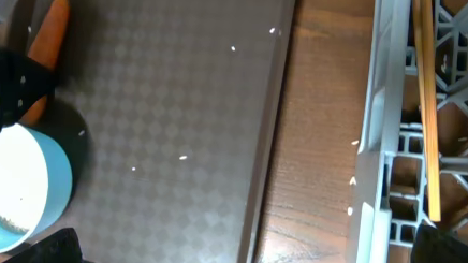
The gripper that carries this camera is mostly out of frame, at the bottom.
> How far ahead along the tool axis is the orange carrot from the TCP? Roughly is fine.
approximately 0.28 m
> Lateral offset, tool tip to the orange carrot? Roughly is fine.
0.21 m left
